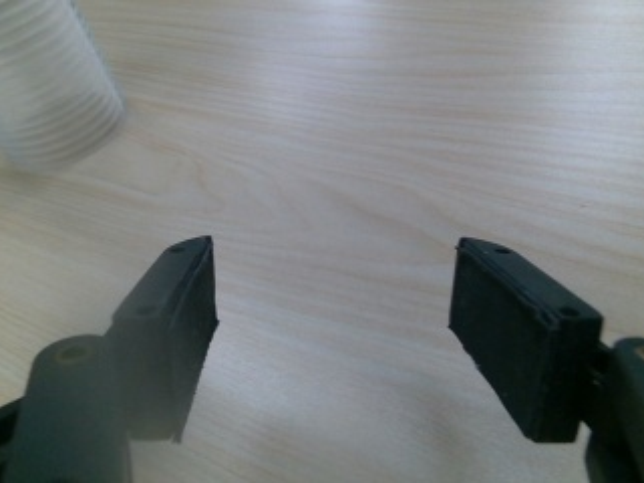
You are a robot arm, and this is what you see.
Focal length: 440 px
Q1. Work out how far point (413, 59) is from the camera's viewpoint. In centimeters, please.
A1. 23.6 cm

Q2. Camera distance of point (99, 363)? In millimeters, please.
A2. 62 mm

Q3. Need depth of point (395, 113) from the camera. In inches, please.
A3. 8.3 in

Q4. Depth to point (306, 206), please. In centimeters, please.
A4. 17.9 cm

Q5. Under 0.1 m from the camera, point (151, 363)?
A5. yes

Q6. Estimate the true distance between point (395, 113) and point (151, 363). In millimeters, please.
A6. 174 mm

